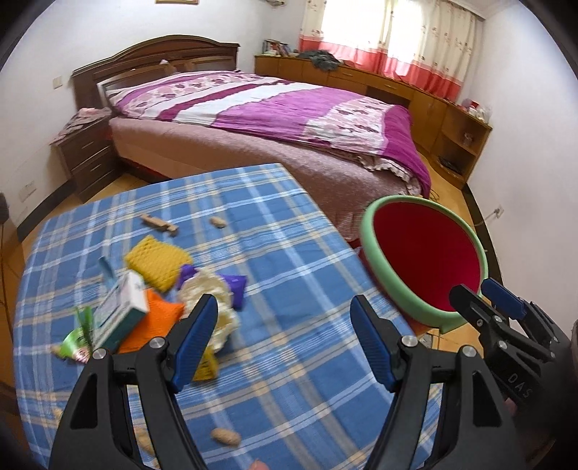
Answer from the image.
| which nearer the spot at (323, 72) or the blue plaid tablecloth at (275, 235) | the blue plaid tablecloth at (275, 235) |
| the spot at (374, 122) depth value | 97.4 centimetres |
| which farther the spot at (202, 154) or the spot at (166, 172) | the spot at (166, 172) |
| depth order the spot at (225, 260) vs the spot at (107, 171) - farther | the spot at (107, 171) |
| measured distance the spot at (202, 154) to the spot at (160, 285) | 79.4 centimetres |
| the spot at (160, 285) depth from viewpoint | 21.8 centimetres |
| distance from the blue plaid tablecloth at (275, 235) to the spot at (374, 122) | 101.3 centimetres |
